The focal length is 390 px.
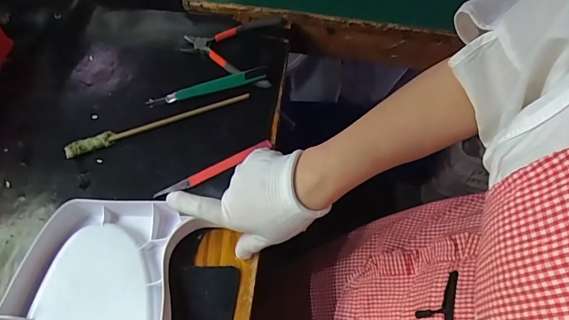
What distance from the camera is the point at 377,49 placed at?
64.8 centimetres

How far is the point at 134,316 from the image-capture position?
1.221ft

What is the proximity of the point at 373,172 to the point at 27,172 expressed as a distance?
417 mm

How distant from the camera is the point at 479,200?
18.20 inches

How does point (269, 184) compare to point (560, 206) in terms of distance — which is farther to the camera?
point (269, 184)

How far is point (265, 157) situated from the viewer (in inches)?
15.02

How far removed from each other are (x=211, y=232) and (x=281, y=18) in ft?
1.161

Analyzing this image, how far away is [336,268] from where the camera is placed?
52.1 cm

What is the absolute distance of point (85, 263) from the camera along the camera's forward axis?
39.5 cm

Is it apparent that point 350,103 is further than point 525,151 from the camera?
Yes

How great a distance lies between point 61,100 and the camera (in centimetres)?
53.6

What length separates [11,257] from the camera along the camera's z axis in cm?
42.5

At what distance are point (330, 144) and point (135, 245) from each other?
8.91 inches

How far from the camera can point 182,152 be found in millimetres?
490

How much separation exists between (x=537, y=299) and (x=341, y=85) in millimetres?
879

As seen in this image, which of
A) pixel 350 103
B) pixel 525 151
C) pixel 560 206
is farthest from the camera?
pixel 350 103

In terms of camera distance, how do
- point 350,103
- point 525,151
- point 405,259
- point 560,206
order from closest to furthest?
point 560,206
point 525,151
point 405,259
point 350,103

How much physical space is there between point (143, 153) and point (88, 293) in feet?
0.572

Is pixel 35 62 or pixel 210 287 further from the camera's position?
pixel 35 62

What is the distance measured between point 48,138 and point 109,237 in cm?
19.1

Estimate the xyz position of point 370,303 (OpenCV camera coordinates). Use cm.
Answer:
(10.2, 16.9, 46.2)

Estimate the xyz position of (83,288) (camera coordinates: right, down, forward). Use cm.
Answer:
(-19.7, 12.6, 38.4)

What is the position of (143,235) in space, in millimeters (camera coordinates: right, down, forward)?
(-153, 82, 427)
